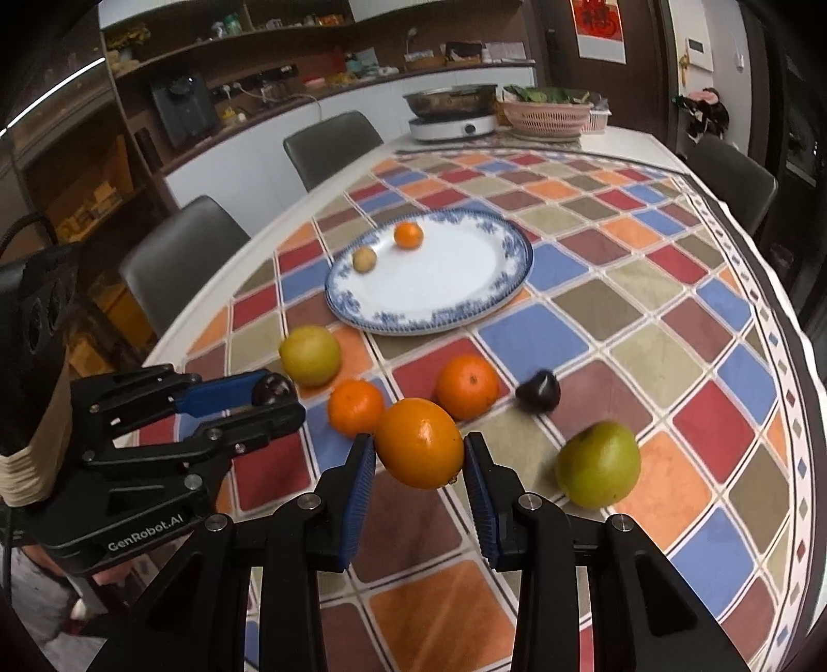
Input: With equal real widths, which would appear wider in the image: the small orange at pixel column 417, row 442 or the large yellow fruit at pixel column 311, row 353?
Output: the small orange
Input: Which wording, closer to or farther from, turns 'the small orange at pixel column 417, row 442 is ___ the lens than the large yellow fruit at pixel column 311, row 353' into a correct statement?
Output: closer to
